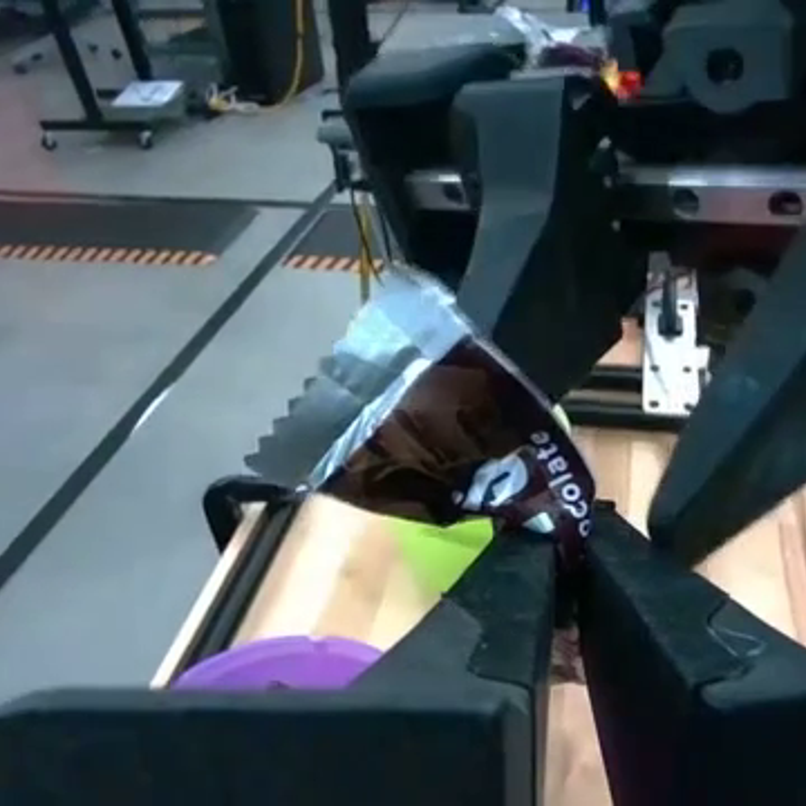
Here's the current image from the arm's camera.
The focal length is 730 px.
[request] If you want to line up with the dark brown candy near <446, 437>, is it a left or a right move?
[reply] left
